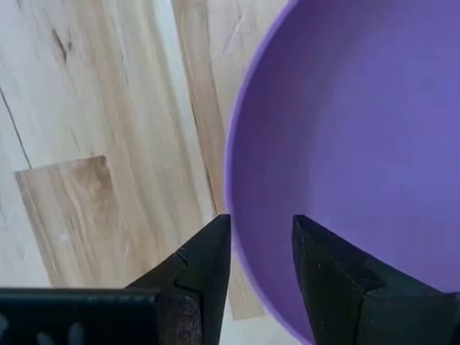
Alignment to the purple plate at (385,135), two components please: lateral and vertical. Give it in metres.

Right: 0.061 meters and up: 0.022 meters.

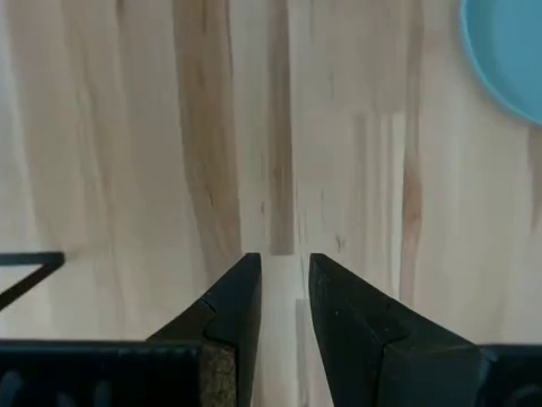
Alignment to the teal plate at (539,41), two components please: lateral and vertical. Give it in metres.

Right: 0.198 meters and up: 0.079 meters.

